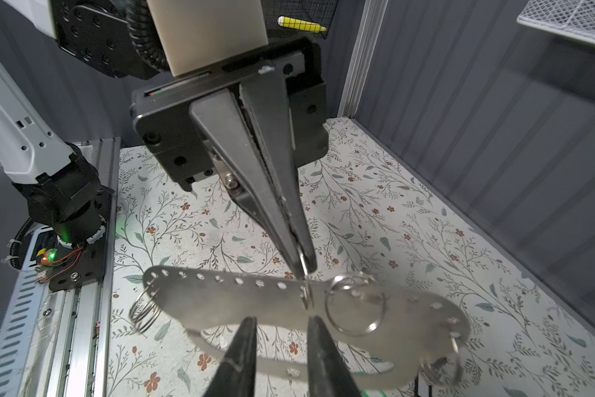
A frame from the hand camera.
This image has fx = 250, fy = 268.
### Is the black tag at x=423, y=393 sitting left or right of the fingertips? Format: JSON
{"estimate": "right"}

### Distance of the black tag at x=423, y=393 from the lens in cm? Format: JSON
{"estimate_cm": 33.1}

